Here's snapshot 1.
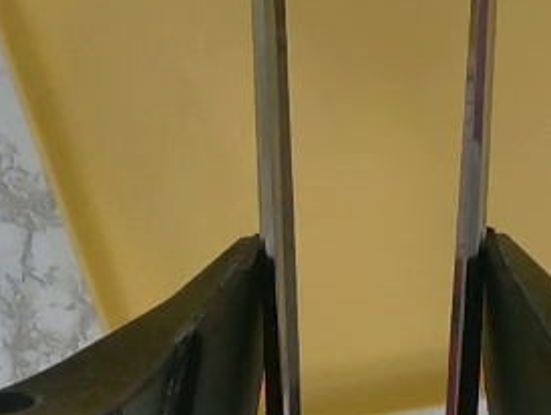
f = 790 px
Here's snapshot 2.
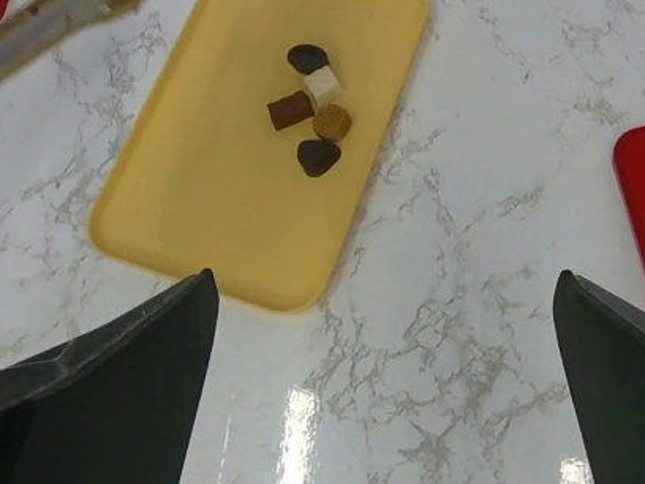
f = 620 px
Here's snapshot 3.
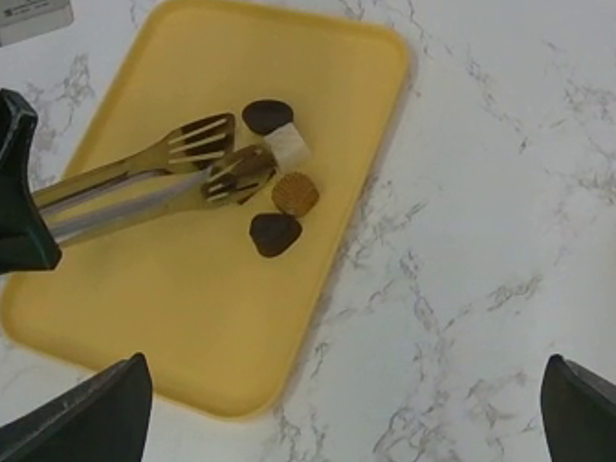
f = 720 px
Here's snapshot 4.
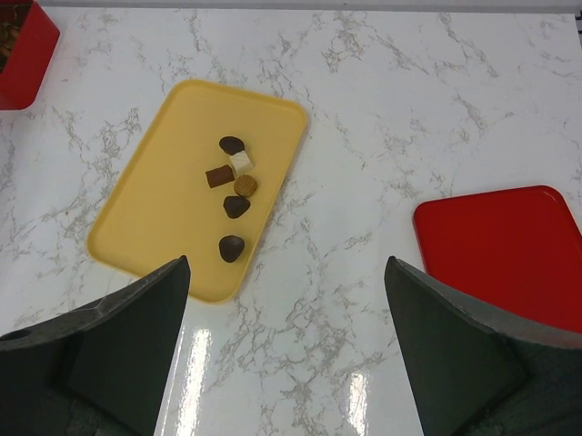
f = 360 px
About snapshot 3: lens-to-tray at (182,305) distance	49 centimetres
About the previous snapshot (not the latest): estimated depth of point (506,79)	51 centimetres
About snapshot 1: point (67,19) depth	23 centimetres
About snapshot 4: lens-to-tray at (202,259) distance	45 centimetres
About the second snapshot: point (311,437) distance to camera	44 centimetres
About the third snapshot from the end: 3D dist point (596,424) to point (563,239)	34 centimetres
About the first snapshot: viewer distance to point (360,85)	23 centimetres
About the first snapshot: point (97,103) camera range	24 centimetres
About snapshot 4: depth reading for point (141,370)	10 centimetres
